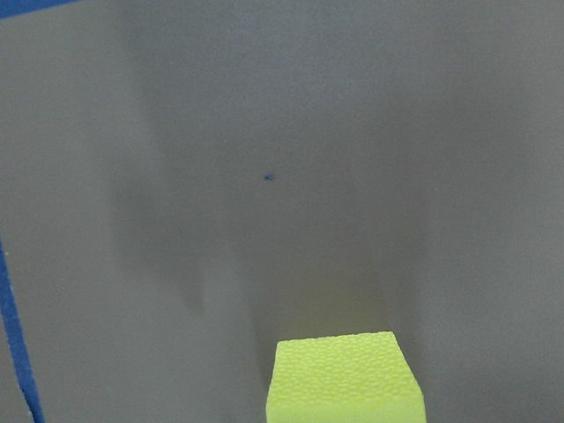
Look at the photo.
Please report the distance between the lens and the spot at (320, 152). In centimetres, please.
Approximately 20.7 cm.
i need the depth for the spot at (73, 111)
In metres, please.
Approximately 0.211 m.
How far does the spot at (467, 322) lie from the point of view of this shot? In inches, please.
Approximately 8.4 in.
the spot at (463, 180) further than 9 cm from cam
Yes.
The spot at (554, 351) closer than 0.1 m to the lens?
No.
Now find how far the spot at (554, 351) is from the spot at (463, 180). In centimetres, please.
Approximately 10.3 cm.
